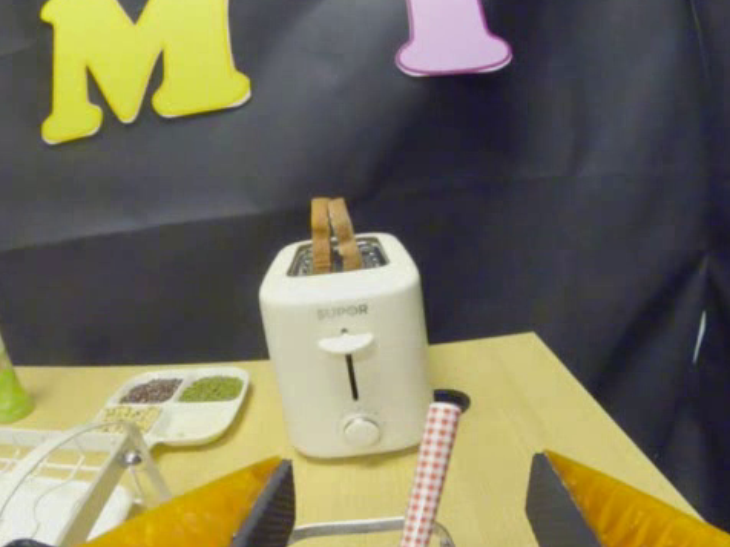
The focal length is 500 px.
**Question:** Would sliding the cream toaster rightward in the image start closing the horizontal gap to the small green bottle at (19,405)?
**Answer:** no

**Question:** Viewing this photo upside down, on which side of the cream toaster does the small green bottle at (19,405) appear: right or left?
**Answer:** right

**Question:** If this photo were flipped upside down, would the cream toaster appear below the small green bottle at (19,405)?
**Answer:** yes

